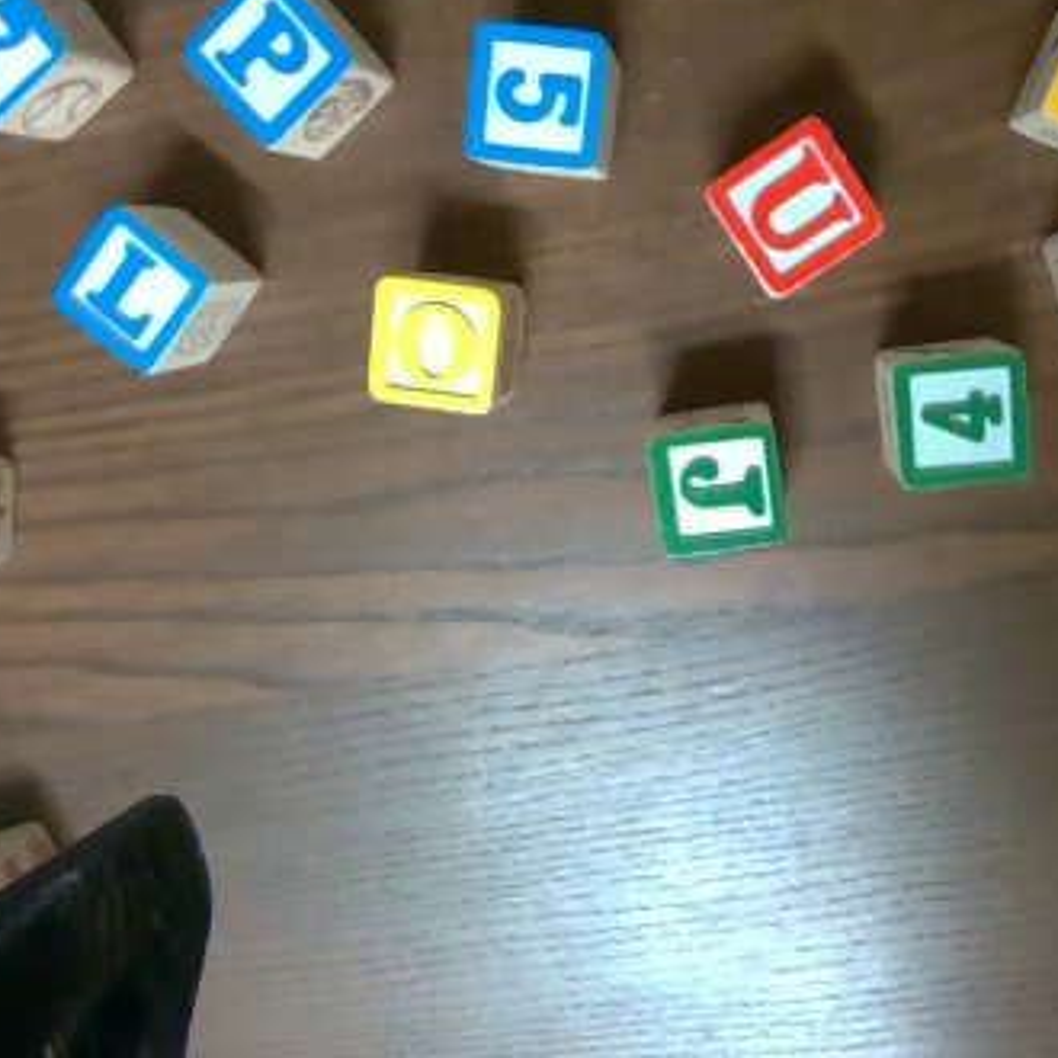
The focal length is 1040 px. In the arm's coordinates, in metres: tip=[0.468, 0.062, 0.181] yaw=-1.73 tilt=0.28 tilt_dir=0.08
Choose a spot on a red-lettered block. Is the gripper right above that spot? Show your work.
Red-lettered block: at (790, 203)
Where the gripper would land: (704, 516)
Error right in the image ≈ 0.019 m
Error up in the image ≈ 0.072 m
Image right, in the arm's axes = (cos(yaw), sin(yaw)) = (cos(-1.73), sin(-1.73)) = (-0.159, -0.987)
Image up, in the arm's axes = (-sin(yaw), cos(yaw)) = (0.987, -0.159)
Move = error right × image right + error up × image up = 0.019 × (-0.159, -0.987) + 0.072 × (0.987, -0.159) = (0.068, -0.030) m
New position = tip + move = (0.468, 0.062) + (0.068, -0.030) = (0.536, 0.032) m
Distance to move = √(0.068² + (-0.030)²) = 0.074 m
Lined up (within 0.02 m)? 0.074 ≥ 0.02, so no
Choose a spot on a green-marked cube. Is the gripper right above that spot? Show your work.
Green-marked cube: at (713, 453)
Where the gripper would land: (704, 516)
Error right in the image ≈ 0.003 m
Error up in the image ≈ 0.015 m
Image right, in the arm's axes = (cos(yaw), sin(yaw)) = (cos(-1.73), sin(-1.73)) = (-0.159, -0.987)
Image up, in the arm's axes = (-sin(yaw), cos(yaw)) = (0.987, -0.159)
Move = error right × image right + error up × image up = 0.003 × (-0.159, -0.987) + 0.015 × (0.987, -0.159) = (0.014, -0.005) m
New position = tip + move = (0.468, 0.062) + (0.014, -0.005) = (0.482, 0.057) m
Distance to move = √(0.014² + (-0.005)²) = 0.015 m
Lined up (within 0.02 m)? 0.015 < 0.02, so yes
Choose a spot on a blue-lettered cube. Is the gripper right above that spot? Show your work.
Blue-lettered cube: at (277, 52)
Where the gripper would land: (704, 516)
Error right in the image ≈ -0.097 m
Error up in the image ≈ 0.106 m
Image right, in the arm's axes = (cos(yaw), sin(yaw)) = (cos(-1.73), sin(-1.73)) = (-0.159, -0.987)
Image up, in the arm's axes = (-sin(yaw), cos(yaw)) = (0.987, -0.159)
Move = error right × image right + error up × image up = -0.097 × (-0.159, -0.987) + 0.106 × (0.987, -0.159) = (0.120, 0.079) m
New position = tip + move = (0.468, 0.062) + (0.120, 0.079) = (0.588, 0.141) m
Distance to move = √(0.120² + 0.079²) = 0.144 m
Lined up (within 0.02 m)? 0.144 ≥ 0.02, so no
